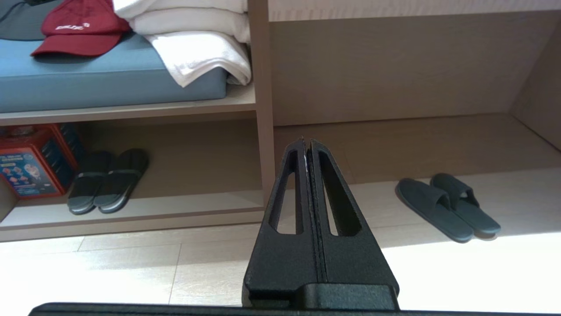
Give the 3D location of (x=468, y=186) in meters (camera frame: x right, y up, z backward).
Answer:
(0.671, -0.093, -1.016)

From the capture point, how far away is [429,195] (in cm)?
92.0

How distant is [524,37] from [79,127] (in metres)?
1.777

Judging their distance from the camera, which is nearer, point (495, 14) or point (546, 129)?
point (495, 14)

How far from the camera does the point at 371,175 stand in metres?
1.066

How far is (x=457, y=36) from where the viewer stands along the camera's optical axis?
110.7 centimetres

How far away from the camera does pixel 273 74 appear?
115.5 cm

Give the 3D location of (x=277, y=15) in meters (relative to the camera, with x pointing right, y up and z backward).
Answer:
(-0.008, 0.267, -0.523)

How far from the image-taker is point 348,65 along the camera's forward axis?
1.152m

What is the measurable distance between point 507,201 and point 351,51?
0.770 m

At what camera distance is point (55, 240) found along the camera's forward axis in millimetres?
872

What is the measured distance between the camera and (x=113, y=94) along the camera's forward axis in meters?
0.626

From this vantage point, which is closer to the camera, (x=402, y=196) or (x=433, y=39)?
(x=402, y=196)

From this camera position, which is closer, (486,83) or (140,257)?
(140,257)

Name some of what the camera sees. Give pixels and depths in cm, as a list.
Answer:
- slippers (107, 180): 91.2 cm
- vertical divider panel (262, 131): 68.6 cm
- floor (131, 272): 79.5 cm
- red box (31, 167): 83.2 cm
- shoe shelf (131, 217): 85.2 cm

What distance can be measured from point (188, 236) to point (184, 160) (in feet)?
0.943

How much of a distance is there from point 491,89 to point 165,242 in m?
1.464

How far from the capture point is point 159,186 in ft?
3.087
